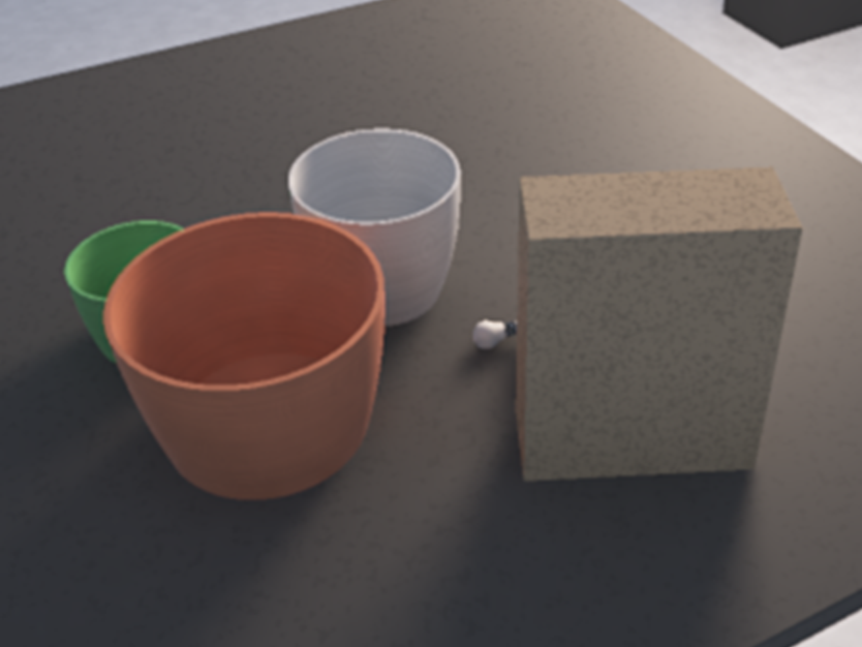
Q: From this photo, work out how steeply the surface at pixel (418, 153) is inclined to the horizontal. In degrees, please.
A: 88
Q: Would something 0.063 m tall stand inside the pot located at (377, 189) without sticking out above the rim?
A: Yes
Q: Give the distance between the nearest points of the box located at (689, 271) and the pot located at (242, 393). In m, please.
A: 0.104
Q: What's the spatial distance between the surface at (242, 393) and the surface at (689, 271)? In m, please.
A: 0.323
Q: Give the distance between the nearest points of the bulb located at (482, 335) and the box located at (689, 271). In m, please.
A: 0.077
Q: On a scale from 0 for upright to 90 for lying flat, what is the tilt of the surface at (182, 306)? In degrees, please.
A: 9
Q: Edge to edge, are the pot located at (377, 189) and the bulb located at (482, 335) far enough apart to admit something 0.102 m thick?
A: No
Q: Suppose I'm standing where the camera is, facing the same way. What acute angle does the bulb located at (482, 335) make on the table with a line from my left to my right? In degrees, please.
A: 19
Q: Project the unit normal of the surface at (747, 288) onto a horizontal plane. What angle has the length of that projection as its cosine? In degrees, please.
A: 0
